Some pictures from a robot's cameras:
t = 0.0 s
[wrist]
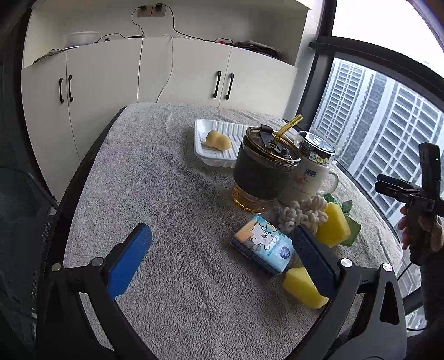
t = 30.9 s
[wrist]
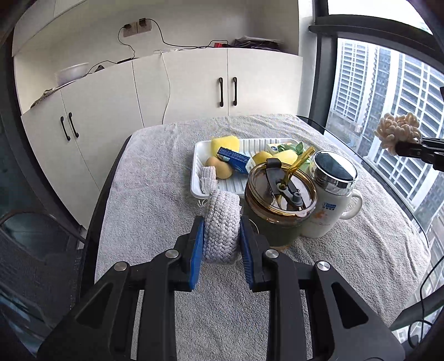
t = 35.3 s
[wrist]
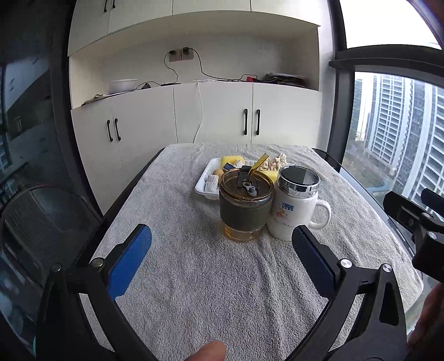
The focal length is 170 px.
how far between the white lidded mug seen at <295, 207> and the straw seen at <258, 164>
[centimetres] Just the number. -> 9.1
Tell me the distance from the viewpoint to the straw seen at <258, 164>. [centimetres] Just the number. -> 25.3
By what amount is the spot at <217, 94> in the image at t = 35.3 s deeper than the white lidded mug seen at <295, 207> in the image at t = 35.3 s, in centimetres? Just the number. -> 49.6
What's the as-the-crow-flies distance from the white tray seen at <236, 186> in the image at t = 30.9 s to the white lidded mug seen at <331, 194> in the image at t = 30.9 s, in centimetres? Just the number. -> 18.9
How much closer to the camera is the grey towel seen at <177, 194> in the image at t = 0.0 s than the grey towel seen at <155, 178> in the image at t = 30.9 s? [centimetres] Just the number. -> 10.5
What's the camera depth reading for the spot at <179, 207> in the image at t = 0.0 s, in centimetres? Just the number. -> 24.5
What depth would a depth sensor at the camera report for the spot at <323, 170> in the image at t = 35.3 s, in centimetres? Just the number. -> 53.5
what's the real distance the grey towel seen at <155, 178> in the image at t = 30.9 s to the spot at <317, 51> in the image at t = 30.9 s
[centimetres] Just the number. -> 89.2
